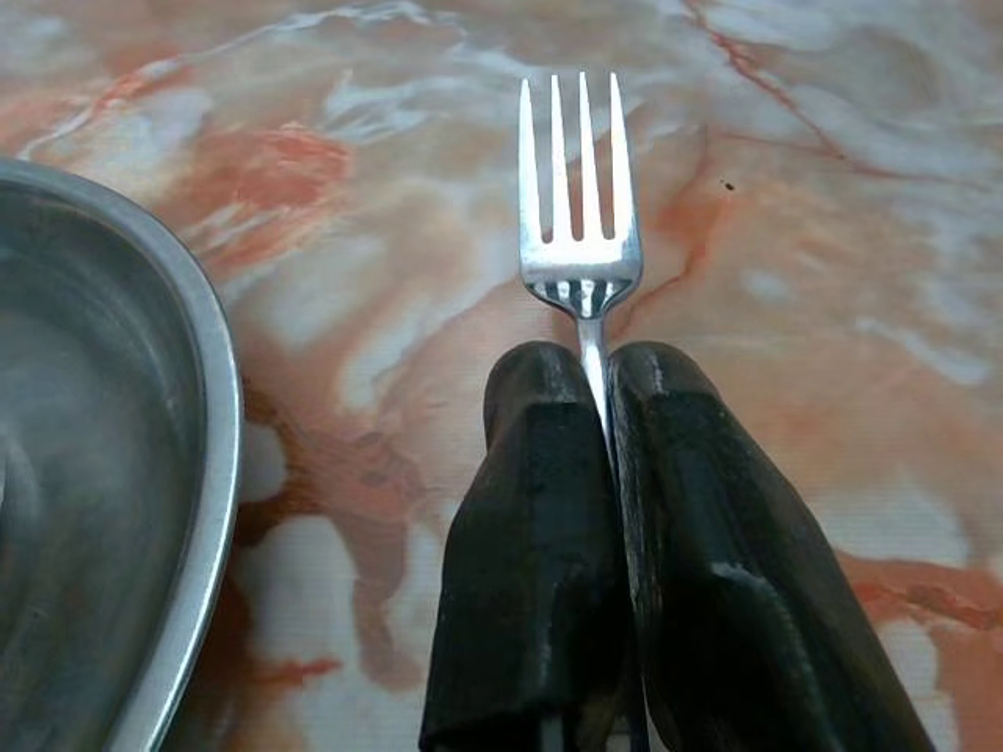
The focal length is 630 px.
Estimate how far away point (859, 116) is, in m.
0.22
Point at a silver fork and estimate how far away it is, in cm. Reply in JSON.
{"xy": [583, 274], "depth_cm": 12.8}
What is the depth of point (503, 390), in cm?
9.2
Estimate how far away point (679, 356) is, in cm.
9.0
